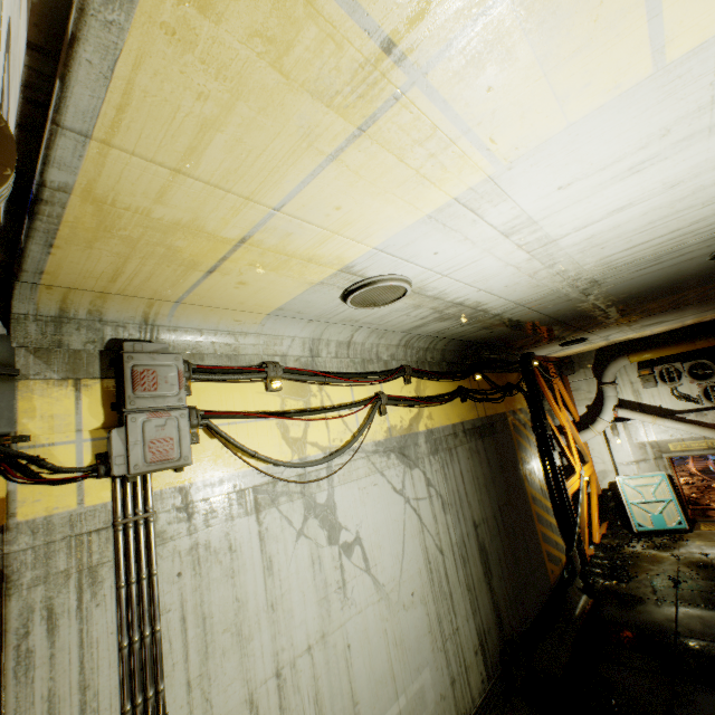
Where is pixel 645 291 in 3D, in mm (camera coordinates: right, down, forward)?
(5416, -1251, 6730)

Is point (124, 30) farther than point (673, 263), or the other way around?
point (673, 263)

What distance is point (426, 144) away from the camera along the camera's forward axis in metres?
2.14

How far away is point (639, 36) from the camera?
171 centimetres

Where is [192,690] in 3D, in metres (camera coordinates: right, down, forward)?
(-1.46, 2.96, 3.18)

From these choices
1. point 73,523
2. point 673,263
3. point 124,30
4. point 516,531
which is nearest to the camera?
point 124,30

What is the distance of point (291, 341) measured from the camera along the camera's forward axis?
16.3 ft

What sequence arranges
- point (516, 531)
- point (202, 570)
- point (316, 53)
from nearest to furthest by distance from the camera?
point (316, 53)
point (202, 570)
point (516, 531)

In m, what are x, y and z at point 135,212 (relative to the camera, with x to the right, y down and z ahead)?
(-1.40, -0.91, 2.26)

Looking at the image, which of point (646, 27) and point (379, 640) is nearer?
point (646, 27)

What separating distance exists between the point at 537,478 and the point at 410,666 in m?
6.93

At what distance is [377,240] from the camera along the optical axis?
3.13 m

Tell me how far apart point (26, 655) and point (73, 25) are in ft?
12.4

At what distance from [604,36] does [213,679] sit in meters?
5.39

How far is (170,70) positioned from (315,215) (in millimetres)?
1234

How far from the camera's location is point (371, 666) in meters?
4.58

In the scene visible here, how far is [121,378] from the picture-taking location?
3.28 meters

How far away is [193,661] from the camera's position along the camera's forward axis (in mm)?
3240

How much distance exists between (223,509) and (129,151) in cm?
332

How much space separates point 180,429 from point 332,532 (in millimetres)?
2434

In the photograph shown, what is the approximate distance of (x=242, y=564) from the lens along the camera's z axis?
12.4ft

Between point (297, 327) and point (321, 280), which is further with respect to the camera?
point (297, 327)

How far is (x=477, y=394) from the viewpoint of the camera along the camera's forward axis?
891cm
